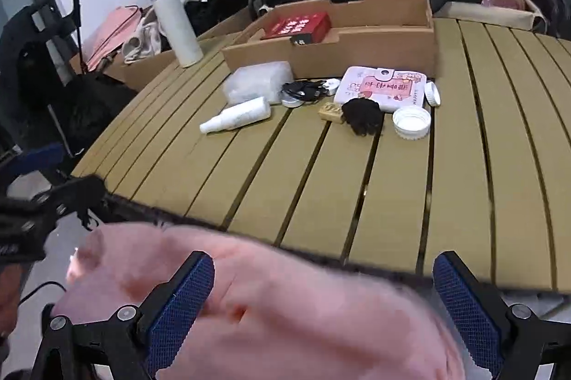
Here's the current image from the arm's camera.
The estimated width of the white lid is 4.0 cm.
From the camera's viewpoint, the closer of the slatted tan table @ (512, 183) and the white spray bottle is the slatted tan table.
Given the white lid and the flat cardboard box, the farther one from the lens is the flat cardboard box.
